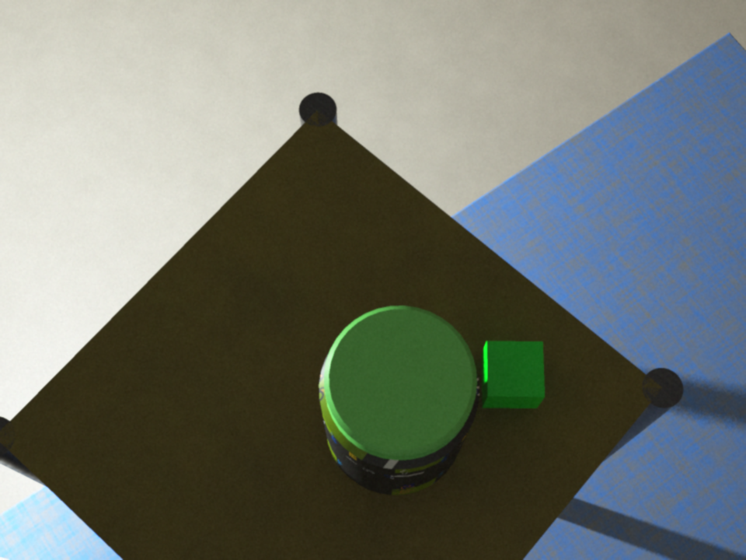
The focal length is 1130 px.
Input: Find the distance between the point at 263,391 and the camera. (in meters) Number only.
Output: 0.552
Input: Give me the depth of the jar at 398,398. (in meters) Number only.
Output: 0.443
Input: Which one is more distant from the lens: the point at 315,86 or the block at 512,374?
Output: point at 315,86
